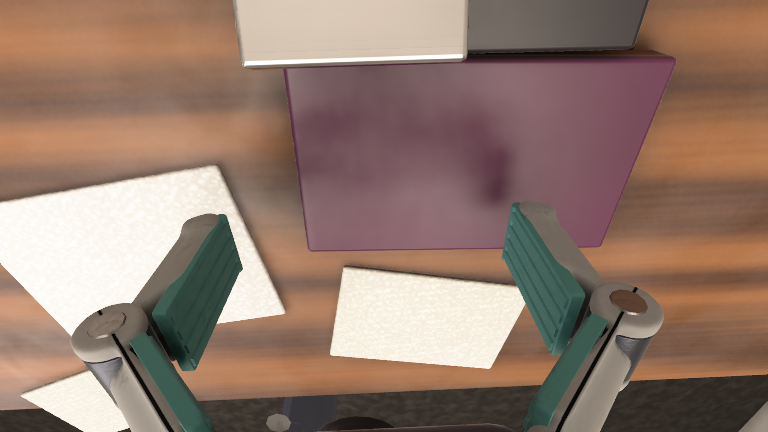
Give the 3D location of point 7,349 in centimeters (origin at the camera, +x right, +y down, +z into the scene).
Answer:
(-21.5, 7.6, 21.7)

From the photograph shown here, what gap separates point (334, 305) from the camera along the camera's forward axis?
0.20 meters

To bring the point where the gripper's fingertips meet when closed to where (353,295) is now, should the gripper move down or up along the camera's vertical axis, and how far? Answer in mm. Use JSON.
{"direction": "down", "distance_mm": 34}

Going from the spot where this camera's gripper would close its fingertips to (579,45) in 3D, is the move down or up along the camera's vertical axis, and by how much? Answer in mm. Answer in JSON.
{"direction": "up", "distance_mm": 60}

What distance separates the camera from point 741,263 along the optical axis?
0.20 meters

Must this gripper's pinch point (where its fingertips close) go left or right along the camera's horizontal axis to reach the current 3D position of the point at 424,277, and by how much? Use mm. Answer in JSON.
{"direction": "right", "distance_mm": 25}

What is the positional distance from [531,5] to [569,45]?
0.71 inches

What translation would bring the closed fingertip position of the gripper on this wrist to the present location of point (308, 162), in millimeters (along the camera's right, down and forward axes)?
(-23, -27, 5)

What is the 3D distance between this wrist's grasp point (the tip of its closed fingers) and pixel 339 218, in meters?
0.02

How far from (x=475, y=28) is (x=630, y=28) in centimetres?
4.8

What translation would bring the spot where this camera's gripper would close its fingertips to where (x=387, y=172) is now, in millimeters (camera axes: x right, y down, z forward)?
(6, -23, 8)

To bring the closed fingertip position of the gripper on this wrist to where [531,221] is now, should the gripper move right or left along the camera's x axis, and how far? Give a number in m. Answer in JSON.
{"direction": "right", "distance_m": 0.051}

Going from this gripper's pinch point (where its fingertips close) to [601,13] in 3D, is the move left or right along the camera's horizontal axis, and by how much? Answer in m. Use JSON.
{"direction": "right", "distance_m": 0.069}

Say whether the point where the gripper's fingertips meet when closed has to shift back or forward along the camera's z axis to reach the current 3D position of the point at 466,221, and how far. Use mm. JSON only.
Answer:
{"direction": "forward", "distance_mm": 22}

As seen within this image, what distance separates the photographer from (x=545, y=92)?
0.423 feet

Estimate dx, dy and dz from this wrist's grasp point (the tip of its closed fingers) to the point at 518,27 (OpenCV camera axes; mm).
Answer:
(45, -64, -21)

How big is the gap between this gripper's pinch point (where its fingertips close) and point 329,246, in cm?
3.3

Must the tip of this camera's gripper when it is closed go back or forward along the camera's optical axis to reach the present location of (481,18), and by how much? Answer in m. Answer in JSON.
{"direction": "back", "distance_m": 0.023}

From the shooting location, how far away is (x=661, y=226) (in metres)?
0.18
